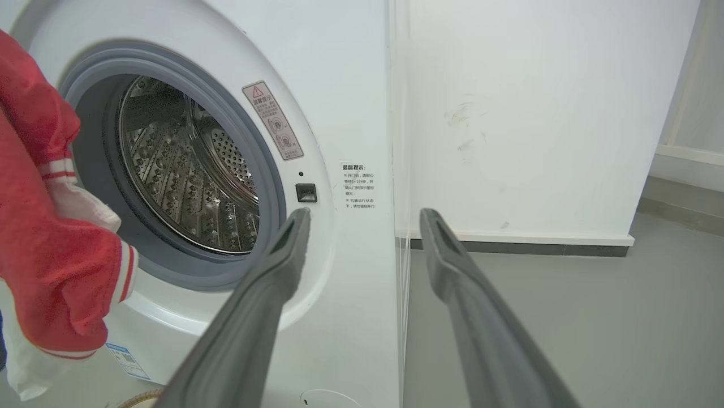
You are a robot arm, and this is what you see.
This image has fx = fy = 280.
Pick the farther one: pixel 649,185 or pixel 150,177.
Pixel 649,185 is the farther one.

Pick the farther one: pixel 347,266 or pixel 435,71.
Pixel 435,71 is the farther one.

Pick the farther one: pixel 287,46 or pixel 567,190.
Pixel 567,190 is the farther one.

